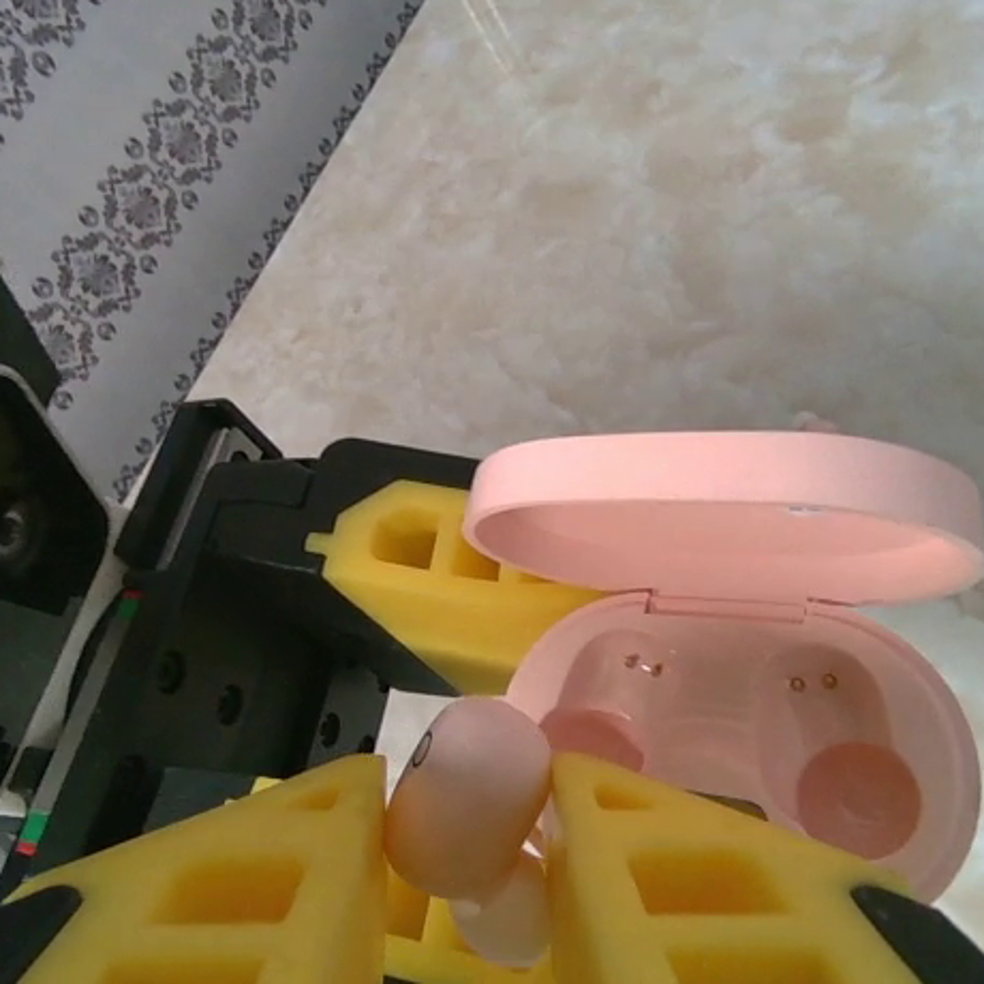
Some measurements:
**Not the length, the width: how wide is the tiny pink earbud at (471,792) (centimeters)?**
1.4

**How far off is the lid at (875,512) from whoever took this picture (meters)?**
0.079

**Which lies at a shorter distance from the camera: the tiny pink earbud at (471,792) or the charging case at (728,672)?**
tiny pink earbud

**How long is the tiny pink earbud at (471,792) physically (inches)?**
0.8

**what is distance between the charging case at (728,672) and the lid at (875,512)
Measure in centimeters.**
3.8

